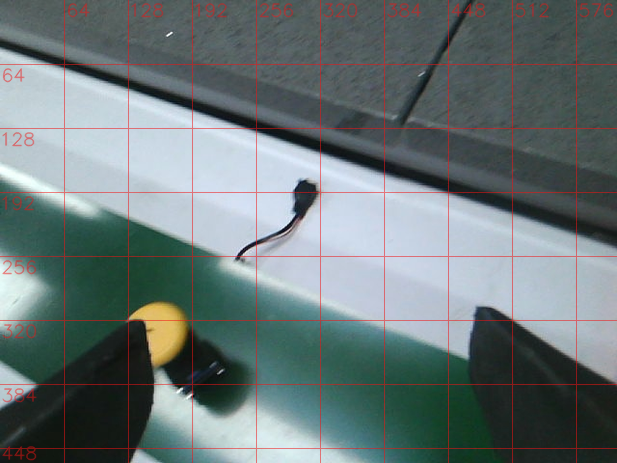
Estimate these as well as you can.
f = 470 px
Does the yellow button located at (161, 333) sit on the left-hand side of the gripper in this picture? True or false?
true
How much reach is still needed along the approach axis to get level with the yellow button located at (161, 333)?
13.3 centimeters
